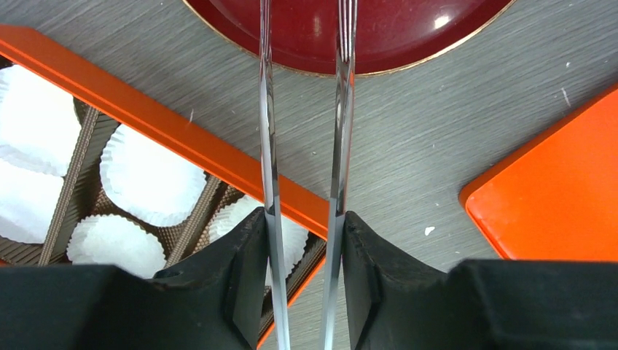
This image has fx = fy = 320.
(1) Which is closer to the robot gripper's fingertips: the paper cup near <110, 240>, or the red plate near <410, 29>?
Solution: the red plate
(2) gripper close to the orange box near <539, 203>: should it move right or left to line up?
Solution: right
(3) Which way does the red plate near <410, 29> have to go in the picture to reach the orange box near <539, 203>? Up or down?
Solution: down
